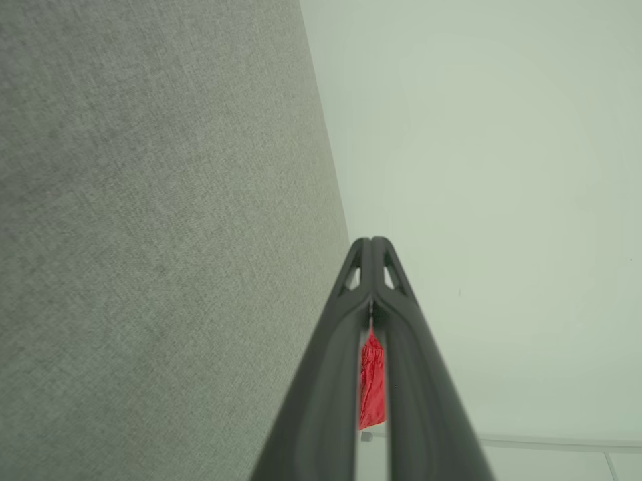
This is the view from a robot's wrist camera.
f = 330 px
- Which is further into the scene, pixel (152, 236) or pixel (36, 254)?
- pixel (152, 236)
- Report the point-to-point distance between pixel (152, 236) and pixel (36, 254). (in cm) A rough figure will do.
- approx. 5 cm
- whether pixel (294, 102) is farther from the viewer than pixel (200, 445)
- yep
- Tell me how far into the scene pixel (310, 188) sits, measured from the camera. (in cm) A rough figure will do.
- approx. 35 cm
- Verify: pixel (143, 179) has smaller depth from the camera than pixel (241, 272).
- yep
